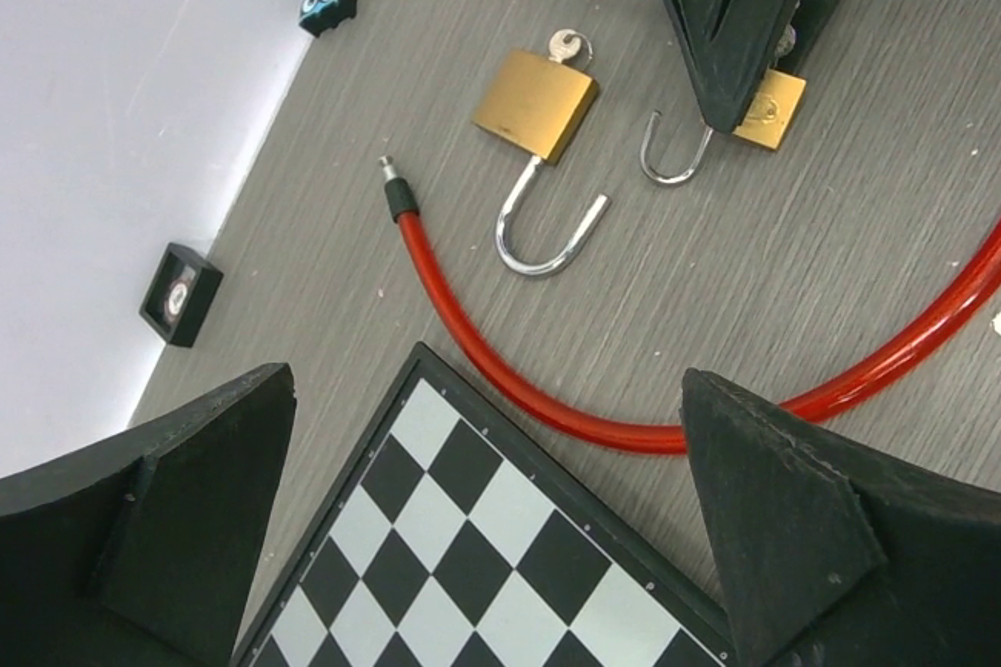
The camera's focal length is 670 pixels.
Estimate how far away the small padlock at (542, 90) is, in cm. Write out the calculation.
Physical size ≈ 7.0 cm
Edges: (512, 142), (575, 36)
Apparent size = sqrt((575 - 512)^2 + (142 - 36)^2) = 123 px
Depth = focal length * physical size / apparent size = 670 * 7.0 / 123 = 38.1 cm
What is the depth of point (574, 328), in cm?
34.0
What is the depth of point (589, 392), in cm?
32.7
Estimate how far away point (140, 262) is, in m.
0.56
